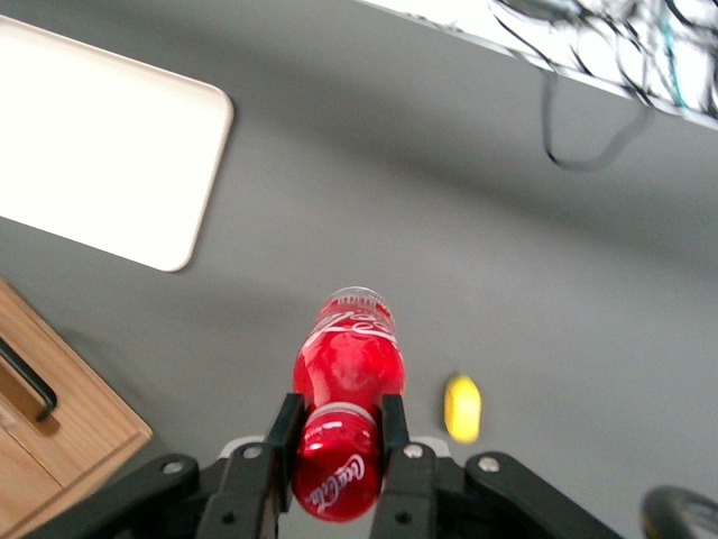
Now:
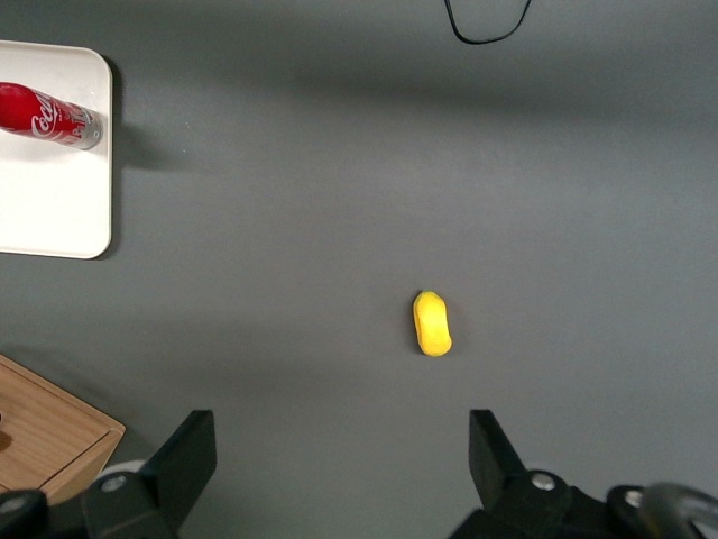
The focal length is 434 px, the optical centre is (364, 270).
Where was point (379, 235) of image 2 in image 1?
[433, 314]
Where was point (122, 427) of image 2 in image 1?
[150, 430]
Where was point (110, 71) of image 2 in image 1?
[232, 110]
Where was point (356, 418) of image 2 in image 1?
hidden
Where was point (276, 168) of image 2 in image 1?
[355, 231]
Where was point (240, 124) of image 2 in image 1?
[334, 184]
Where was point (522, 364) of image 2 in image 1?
[535, 464]
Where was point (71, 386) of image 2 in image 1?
[113, 381]
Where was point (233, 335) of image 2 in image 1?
[276, 371]
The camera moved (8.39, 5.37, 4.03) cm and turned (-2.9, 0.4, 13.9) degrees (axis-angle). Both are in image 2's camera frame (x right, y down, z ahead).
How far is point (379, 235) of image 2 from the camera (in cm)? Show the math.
In image 1: (433, 314)
Lens distortion: small
With the camera's turn undone = (433, 314) rotated by (2.9, -0.4, -13.9) degrees = (436, 275)
Disparity in x = 436 - 379 = 57 px
Pixels from centre = 436 - 364 = 72 px
Depth = (focal length * move right - pixels from centre * move ahead) / disparity = (434 * 8.39 - 72 * 4.03) / 57 = (3641.26 - 290.16) / 57 = 3351.1 / 57 = 58.8 cm
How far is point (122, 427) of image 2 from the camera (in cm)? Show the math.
In image 1: (150, 430)
Lens distortion: small
With the camera's turn undone = (150, 430) rotated by (2.9, -0.4, -13.9) degrees = (192, 452)
Disparity in x = 192 - 122 = 70 px
Pixels from centre = 192 - 364 = -172 px
Depth = (focal length * move right - pixels from centre * move ahead) / disparity = (434 * 8.39 - (-172) * 4.03) / 70 = (3641.26 - (-693.16)) / 70 = 4334.42 / 70 = 61.9 cm
